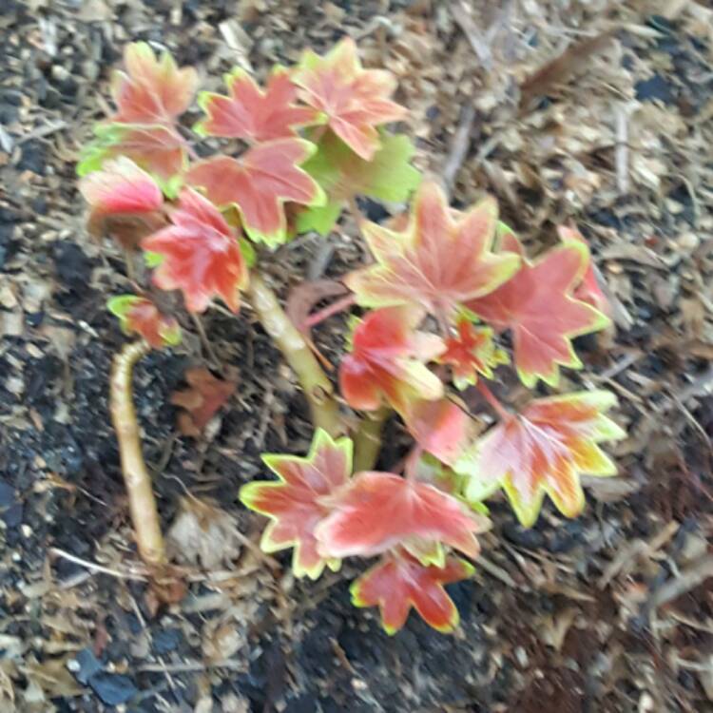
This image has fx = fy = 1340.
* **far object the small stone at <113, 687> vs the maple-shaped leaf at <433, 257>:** the small stone
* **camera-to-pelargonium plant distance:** 40.3cm
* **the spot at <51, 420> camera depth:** 50.4cm
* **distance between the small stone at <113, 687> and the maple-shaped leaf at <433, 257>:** 20.0cm
